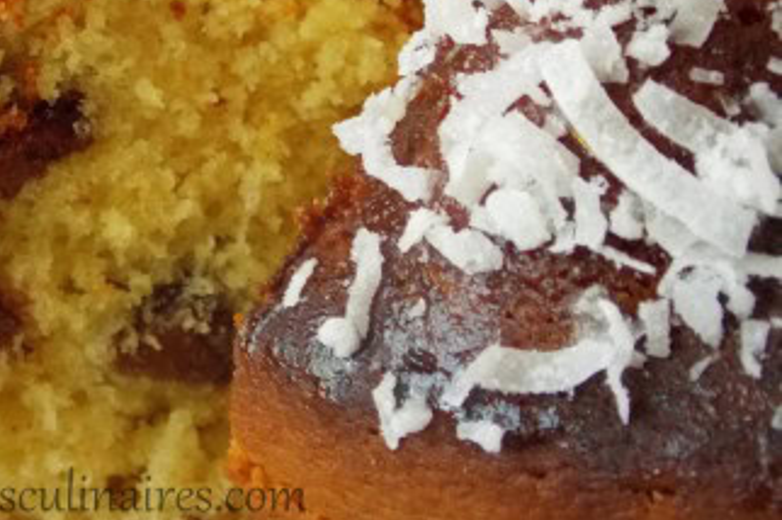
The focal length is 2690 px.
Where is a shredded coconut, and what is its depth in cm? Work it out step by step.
Pixel: (358, 297)
Edges: (338, 355), (375, 234)
Apparent size = sqrt((375 - 338)^2 + (355 - 234)^2) = 127 px
True size ≈ 1.2 cm
Distance from the camera = focal length * true size / apparent size = 2690 * 1.2 / 127 = 25.4 cm
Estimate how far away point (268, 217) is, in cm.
29.6
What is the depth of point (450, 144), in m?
0.257
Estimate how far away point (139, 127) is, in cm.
28.9
